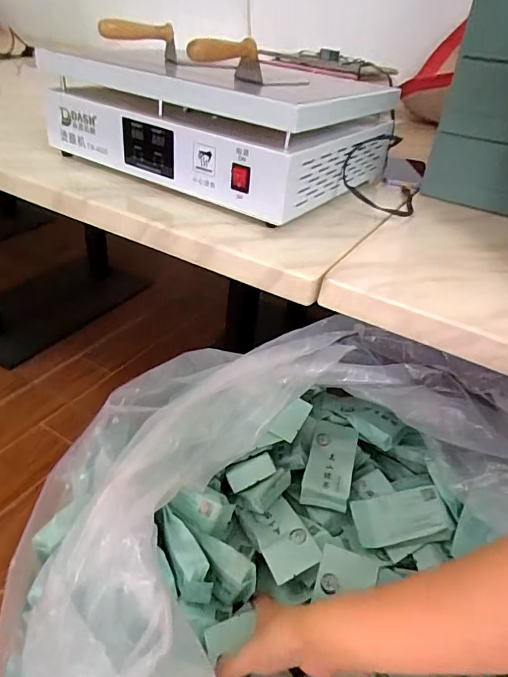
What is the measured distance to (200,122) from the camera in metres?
0.542

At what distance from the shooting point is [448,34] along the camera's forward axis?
1510mm

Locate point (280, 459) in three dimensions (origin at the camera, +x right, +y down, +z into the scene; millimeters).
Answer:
(32, 150, 577)

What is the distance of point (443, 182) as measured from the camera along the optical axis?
28.12 inches

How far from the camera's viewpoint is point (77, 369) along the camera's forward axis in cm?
137.8

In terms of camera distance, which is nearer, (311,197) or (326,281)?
(326,281)

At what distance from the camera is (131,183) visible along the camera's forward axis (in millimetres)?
639

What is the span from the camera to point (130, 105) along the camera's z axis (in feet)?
1.914

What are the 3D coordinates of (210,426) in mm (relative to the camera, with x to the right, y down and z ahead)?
(-38, 78, 413)

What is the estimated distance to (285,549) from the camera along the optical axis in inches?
19.00

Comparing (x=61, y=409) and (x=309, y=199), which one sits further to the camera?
(x=61, y=409)

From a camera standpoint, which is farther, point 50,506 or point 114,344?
point 114,344

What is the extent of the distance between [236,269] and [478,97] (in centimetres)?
42.5

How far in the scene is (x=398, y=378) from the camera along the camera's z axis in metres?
0.480

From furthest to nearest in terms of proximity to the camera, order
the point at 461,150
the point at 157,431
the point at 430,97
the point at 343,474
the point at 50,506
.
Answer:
the point at 430,97 > the point at 461,150 > the point at 343,474 > the point at 50,506 > the point at 157,431

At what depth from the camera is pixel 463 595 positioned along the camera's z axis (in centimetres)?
29.4

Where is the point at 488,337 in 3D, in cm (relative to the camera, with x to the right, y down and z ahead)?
(20.6, -0.1, 40.9)

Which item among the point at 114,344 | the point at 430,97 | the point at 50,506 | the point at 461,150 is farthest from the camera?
the point at 114,344

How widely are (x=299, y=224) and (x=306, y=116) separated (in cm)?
12.5

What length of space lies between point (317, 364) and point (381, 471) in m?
0.217

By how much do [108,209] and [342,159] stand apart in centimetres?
30.8

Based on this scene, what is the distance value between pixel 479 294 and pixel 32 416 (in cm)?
116.4

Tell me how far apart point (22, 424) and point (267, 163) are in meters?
1.034
